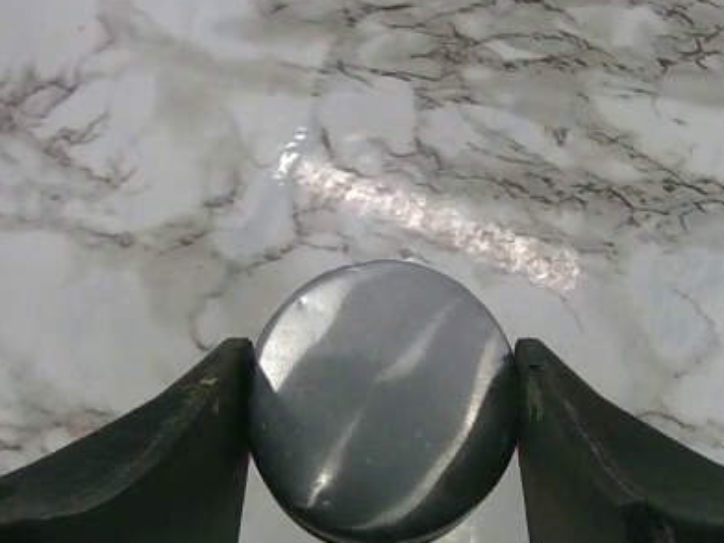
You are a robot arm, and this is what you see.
Does pixel (413, 399) lie farther from the camera than pixel (563, 345)?
No
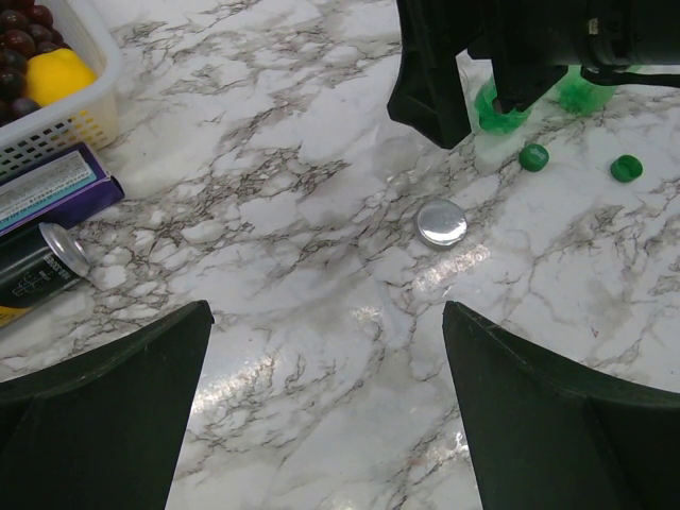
Does pixel (568, 49) lie farther from the camera than pixel (307, 358)?
No
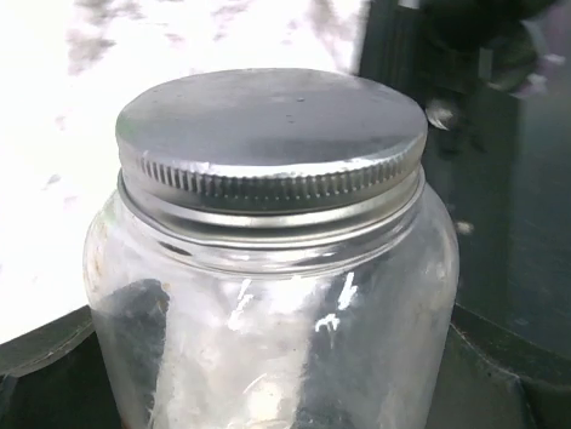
Does pixel (367, 142) lie farther from the camera than pixel (63, 149)?
No
